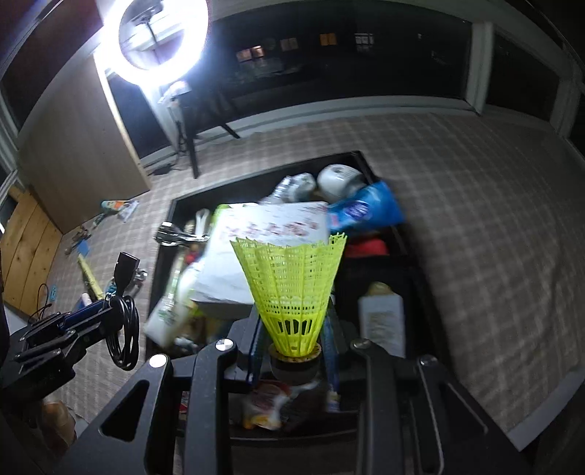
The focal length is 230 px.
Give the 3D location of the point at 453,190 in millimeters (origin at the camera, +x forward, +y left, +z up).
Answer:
(297, -265, 88)

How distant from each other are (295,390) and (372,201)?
21.6 cm

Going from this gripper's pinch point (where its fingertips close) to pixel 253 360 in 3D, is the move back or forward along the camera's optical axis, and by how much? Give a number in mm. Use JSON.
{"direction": "back", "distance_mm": 54}

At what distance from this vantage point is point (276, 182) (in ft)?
1.096

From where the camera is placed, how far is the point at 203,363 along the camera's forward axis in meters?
0.067

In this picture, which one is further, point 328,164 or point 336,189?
point 328,164

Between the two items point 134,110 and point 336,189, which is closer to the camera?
point 336,189

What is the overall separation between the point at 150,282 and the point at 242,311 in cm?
23.2

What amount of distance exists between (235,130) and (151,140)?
0.257 metres

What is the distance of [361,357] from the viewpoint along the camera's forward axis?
7.3 centimetres

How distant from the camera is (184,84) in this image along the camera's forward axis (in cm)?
31.3

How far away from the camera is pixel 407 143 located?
377mm

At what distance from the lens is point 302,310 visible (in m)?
0.091

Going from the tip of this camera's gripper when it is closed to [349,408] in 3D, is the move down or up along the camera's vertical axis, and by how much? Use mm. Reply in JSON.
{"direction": "down", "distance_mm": 107}

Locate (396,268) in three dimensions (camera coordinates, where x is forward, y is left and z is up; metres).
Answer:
(0.200, -0.099, -0.024)

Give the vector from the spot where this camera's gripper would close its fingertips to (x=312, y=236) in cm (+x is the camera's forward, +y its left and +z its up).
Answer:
(7.5, -1.6, 4.3)

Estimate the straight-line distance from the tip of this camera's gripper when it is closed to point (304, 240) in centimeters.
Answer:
8.3

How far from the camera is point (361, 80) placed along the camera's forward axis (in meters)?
0.431

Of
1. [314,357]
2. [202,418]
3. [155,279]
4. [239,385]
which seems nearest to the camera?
[202,418]

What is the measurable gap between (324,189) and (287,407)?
0.263 m

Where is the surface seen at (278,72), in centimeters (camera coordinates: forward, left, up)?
(41.7, 3.4, 40.5)

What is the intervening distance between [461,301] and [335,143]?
13.95 inches

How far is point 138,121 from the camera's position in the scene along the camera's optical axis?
16.89 inches

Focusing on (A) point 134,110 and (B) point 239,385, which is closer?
(B) point 239,385

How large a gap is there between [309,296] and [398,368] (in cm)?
4.7

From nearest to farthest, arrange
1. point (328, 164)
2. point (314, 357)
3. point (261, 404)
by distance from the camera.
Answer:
point (314, 357)
point (261, 404)
point (328, 164)

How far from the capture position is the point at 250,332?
0.291 feet
